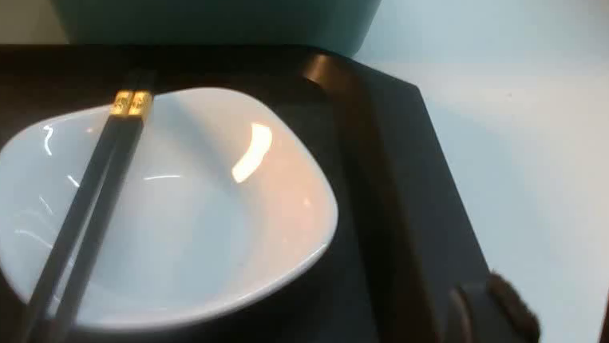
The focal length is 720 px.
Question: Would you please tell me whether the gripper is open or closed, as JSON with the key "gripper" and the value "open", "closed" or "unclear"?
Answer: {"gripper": "unclear"}

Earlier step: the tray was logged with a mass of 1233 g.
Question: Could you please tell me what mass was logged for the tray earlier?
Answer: 1233 g

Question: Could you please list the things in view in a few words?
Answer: White dish, black chopsticks, dark tray, green object, white surface

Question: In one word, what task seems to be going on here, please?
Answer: Tableware-handling

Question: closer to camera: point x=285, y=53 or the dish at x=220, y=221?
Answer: The dish at x=220, y=221, I think.

